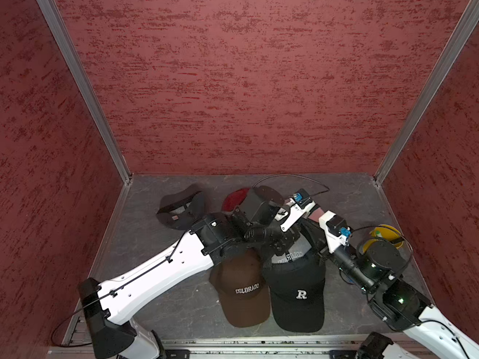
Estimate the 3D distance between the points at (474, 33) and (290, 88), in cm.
53.9
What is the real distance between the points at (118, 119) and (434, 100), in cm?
116.4
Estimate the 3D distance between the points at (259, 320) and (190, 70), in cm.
84.3
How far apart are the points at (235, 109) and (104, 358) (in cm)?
84.8
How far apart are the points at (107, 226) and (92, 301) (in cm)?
78.7
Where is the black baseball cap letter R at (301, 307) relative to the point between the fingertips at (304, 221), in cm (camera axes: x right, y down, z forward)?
3.6, 29.0, 19.1
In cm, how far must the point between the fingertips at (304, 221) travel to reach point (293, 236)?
11.0
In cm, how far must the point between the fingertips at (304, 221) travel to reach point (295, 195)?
14.9
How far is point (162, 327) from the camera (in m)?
0.82
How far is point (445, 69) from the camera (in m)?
0.87
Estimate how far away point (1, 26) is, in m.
0.62
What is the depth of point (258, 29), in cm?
78.8
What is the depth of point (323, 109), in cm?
99.7
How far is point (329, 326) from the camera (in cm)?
82.8
